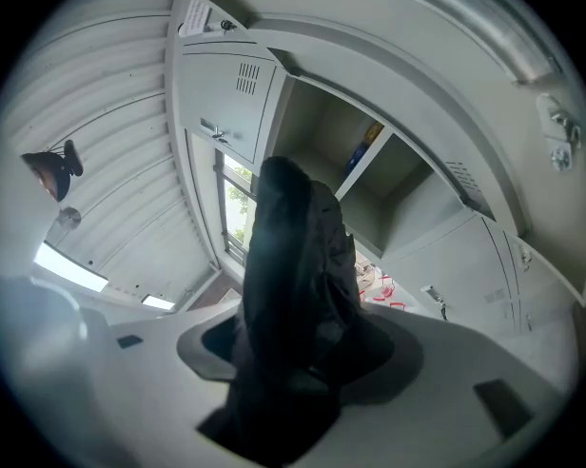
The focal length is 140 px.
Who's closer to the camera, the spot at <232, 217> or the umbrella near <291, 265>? The umbrella near <291, 265>, I think.
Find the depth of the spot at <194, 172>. Approximately 4.9 feet.
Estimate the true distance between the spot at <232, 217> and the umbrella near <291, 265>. approx 8.6 feet
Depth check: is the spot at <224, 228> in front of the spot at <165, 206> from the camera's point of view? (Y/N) N.
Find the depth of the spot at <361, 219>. Roughly 1.3 feet from the viewpoint.
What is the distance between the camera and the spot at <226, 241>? That's 11.6 feet.
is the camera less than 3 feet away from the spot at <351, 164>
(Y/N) Y.
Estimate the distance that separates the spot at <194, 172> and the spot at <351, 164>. They're about 6.0 feet apart.
